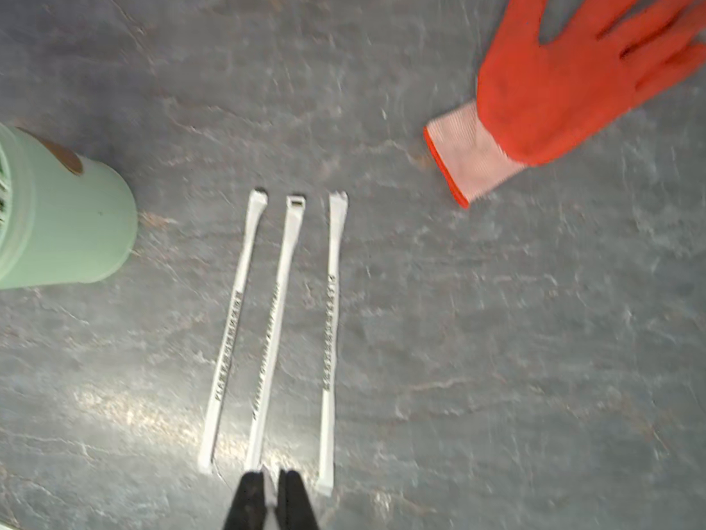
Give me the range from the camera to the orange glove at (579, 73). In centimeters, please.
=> 37.1
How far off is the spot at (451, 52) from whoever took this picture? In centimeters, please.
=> 37.8
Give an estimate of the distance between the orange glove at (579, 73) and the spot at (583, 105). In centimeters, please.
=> 2.4
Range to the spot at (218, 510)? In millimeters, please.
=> 366
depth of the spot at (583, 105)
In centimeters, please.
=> 37.0
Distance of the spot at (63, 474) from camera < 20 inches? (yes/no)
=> yes
